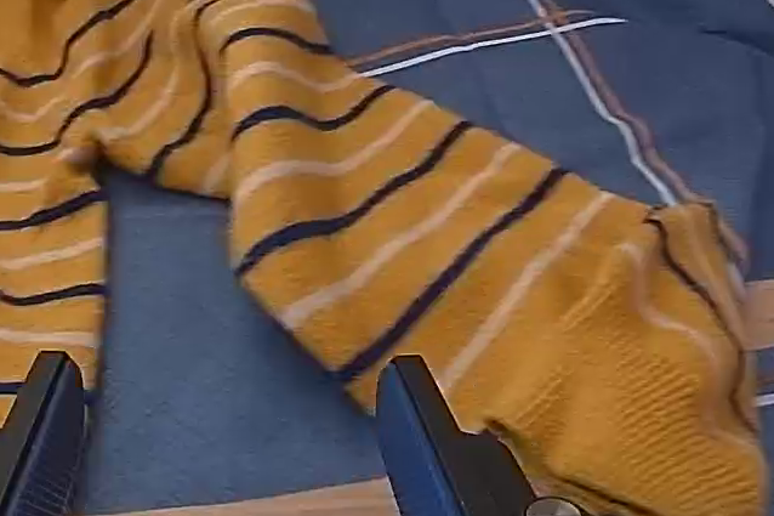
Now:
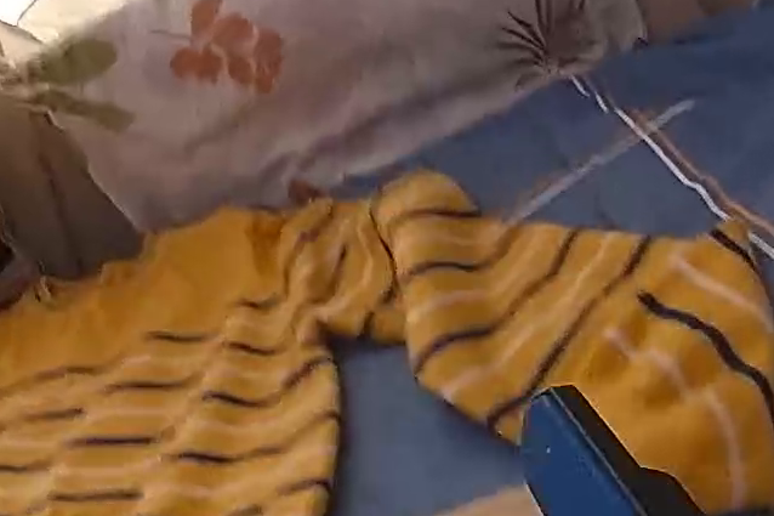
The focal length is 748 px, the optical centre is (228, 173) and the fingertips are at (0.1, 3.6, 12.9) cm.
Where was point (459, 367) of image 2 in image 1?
[308, 278]
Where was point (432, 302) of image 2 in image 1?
[276, 169]
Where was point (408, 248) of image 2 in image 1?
[251, 79]
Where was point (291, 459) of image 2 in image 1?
[34, 337]
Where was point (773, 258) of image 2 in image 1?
[730, 268]
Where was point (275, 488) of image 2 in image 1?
[7, 371]
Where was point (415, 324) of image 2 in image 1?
[250, 194]
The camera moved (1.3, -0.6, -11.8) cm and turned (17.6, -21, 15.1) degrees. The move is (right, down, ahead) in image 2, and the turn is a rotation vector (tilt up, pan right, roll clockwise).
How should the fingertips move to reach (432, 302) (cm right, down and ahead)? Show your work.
In image 1: (276, 169)
Lens distortion: small
Without the rotation = (276, 169) rotated by (-17.6, 21, -15.1) degrees = (610, 362)
Parallax in x = 610 - 432 = 178 px
Pixels from centre = 610 - 228 = 382 px
Depth = (focal length * move right - pixels from centre * move ahead) / parallax = (748 * 1.3 - 382 * (-11.8)) / 178 = (972.4 - (-4507.6)) / 178 = 5480 / 178 = 30.8 cm
Right of the camera: about 8.7 cm
Down from the camera: about 5.5 cm
Offset = (right, down, depth) - fingertips = (8.7, 5.5, 30.8) - (0.1, 3.6, 12.9) = (8.6, 1.9, 17.9) cm
Between the fingers? no
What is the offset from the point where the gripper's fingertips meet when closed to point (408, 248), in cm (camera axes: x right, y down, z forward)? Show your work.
In image 1: (251, 79)
Lens distortion: small
Without the rotation = (251, 79) rotated by (-17.6, 21, -15.1) degrees = (545, 270)
Parallax in x = 545 - 408 = 137 px
Pixels from centre = 545 - 228 = 317 px
Depth = (focal length * move right - pixels from centre * move ahead) / parallax = (748 * 1.3 - 317 * (-11.8)) / 137 = (972.4 - (-3740.6)) / 137 = 4713 / 137 = 34.4 cm
Right of the camera: about 8.5 cm
Down from the camera: about 3.5 cm
Offset = (right, down, depth) - fingertips = (8.5, 3.5, 34.4) - (0.1, 3.6, 12.9) = (8.4, -0.1, 21.5) cm
Between the fingers? no
